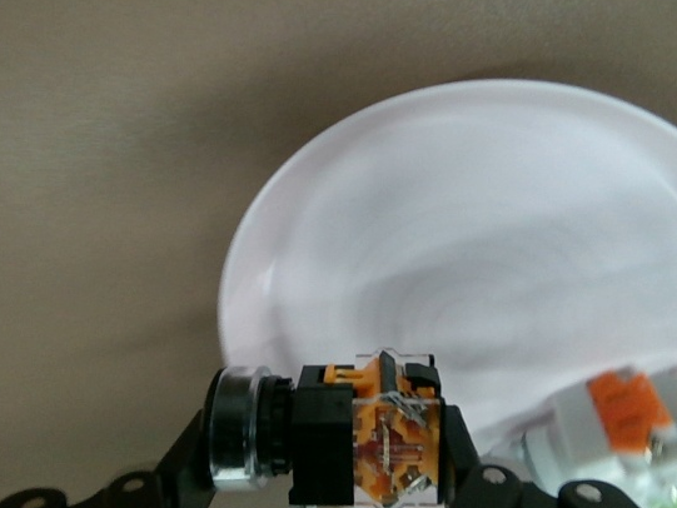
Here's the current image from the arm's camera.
distance from camera to the orange switch @ (357, 438) (m)? Tell me briefly.
Maybe 0.132 metres.
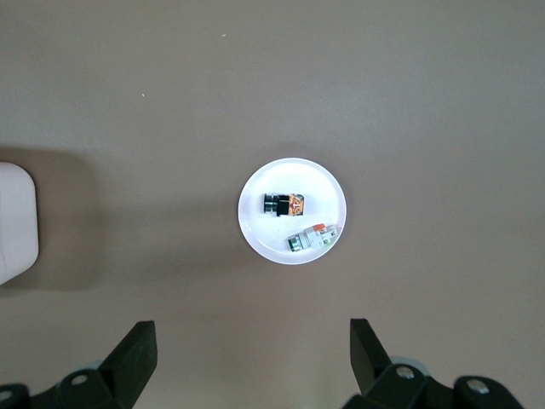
distance from camera to the surface at (52, 142) (m)? Tell me briefly.
Maybe 0.568 metres.
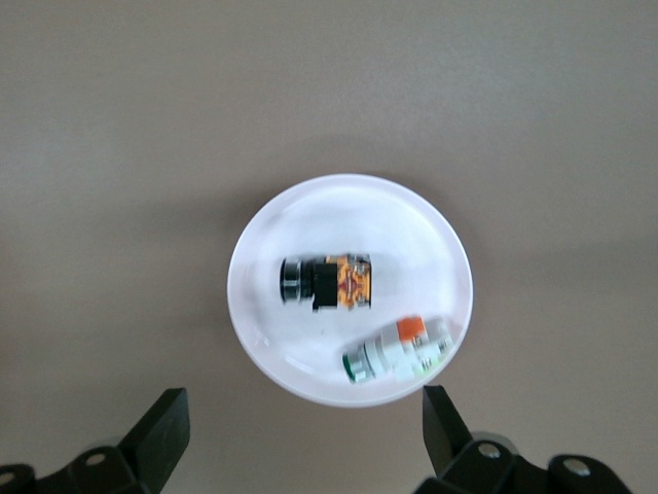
distance from camera to the switch @ (326, 283) (m)? Tell me briefly.
Maybe 0.288 metres.
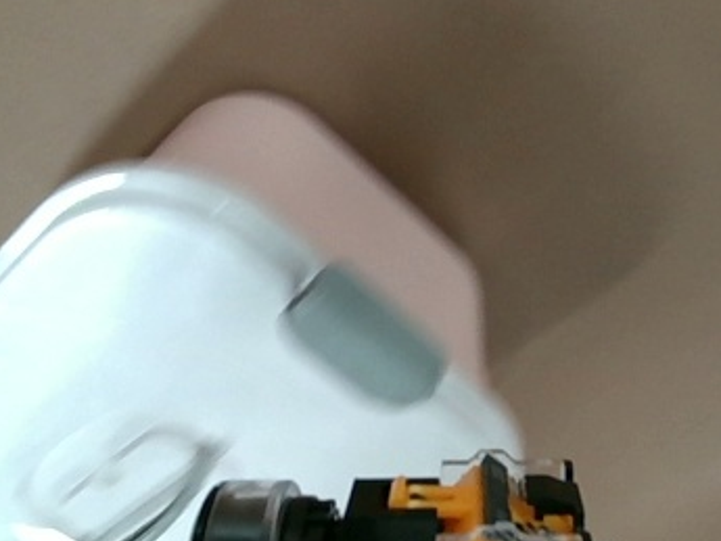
distance from camera to the box @ (149, 408) (m)? Tell me briefly.
Maybe 0.353 metres.
